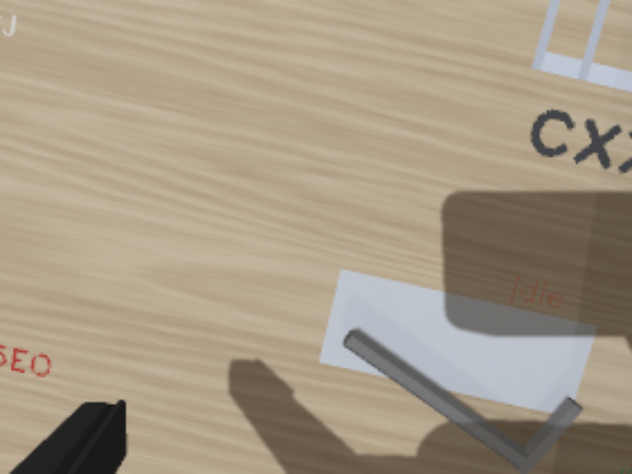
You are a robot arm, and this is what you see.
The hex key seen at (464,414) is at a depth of seventeen centimetres.
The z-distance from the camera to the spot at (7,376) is eighteen centimetres.
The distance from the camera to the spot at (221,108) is sixteen centimetres.
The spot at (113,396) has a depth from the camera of eighteen centimetres.
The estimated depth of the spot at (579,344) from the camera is seventeen centimetres.
